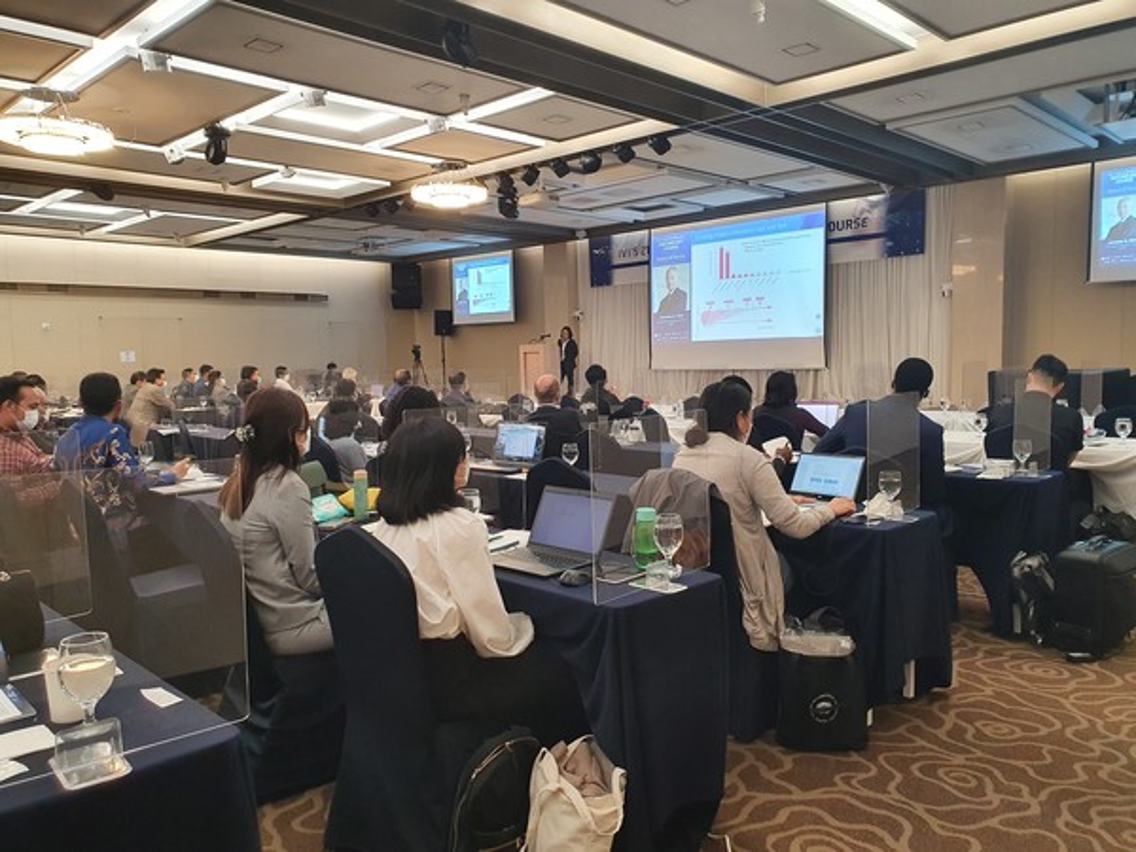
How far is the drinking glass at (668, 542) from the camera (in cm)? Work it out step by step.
Endpoints: (668, 513), (668, 579)
Real size ≈ 20.0 cm
Size in the image = 579 − 513 = 66 px
Focal length ≈ 850 px
Distance from the camera = focal length × real size / size in the image = 850 × 20.0 / 66 = 257.6 cm
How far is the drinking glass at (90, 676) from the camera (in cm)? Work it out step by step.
Endpoints: (73, 634), (93, 719)
Real size ≈ 16.3 cm
Size in the image = √((93 − 73)² + (719 − 634)²) = 87 px
Distance from the camera = focal length × real size / size in the image = 850 × 16.3 / 87 = 159.3 cm
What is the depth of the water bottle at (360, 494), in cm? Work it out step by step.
Endpoints: (360, 469), (360, 519)
Real size ≈ 22.2 cm
Size in the image = 519 − 469 = 50 px
Distance from the camera = focal length × real size / size in the image = 850 × 22.2 / 50 = 377.4 cm
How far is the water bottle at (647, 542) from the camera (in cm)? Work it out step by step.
Endpoints: (642, 507), (645, 570)
Real size ≈ 19.7 cm
Size in the image = √((645 − 642)² + (570 − 507)²) = 63 px
Distance from the camera = focal length × real size / size in the image = 850 × 19.7 / 63 = 265.8 cm
